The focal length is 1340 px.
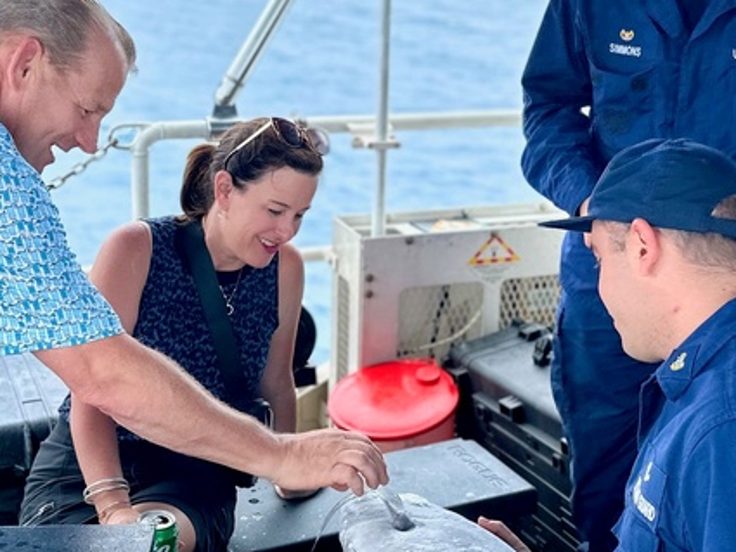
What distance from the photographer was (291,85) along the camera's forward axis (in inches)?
808

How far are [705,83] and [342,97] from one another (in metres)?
17.3

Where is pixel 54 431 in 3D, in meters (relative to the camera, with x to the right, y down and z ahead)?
(-0.64, 0.32, 2.81)

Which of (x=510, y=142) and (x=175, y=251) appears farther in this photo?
(x=510, y=142)

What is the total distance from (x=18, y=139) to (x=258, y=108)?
16239 mm

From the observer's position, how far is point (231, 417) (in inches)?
77.2

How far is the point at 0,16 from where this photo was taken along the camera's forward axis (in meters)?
1.93

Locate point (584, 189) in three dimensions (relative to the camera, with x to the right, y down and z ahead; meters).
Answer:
(0.45, -0.18, 2.74)

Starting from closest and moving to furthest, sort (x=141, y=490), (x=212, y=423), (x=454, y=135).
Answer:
(x=212, y=423) → (x=141, y=490) → (x=454, y=135)

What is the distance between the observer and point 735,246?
5.31 feet

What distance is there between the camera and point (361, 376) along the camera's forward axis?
3.87 m

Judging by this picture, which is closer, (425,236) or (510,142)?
(425,236)

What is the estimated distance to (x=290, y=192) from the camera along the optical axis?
2.75 meters

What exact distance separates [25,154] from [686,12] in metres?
1.40

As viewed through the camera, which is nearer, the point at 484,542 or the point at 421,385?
the point at 484,542

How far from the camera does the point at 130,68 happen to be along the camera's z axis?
212 cm

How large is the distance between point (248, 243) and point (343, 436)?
2.51 feet

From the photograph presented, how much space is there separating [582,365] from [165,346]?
2.85 feet

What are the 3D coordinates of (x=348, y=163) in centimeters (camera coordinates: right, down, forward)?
(-23, -135, 1595)

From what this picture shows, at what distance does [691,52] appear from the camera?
105 inches

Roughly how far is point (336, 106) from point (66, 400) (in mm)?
16028

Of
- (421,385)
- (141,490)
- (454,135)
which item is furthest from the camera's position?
(454,135)

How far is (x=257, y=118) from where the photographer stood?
2.93 m
